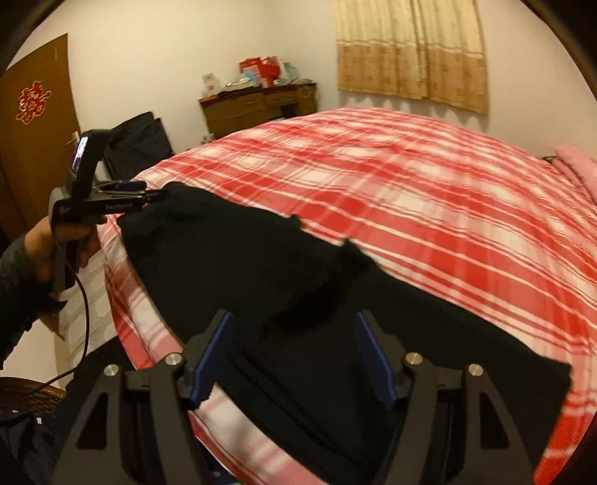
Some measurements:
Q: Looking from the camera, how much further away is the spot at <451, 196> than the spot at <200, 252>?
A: 6.6 cm
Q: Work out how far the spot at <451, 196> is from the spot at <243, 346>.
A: 34.9 cm
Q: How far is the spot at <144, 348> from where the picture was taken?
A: 20.7 cm
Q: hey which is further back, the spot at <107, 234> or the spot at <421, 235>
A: the spot at <107, 234>
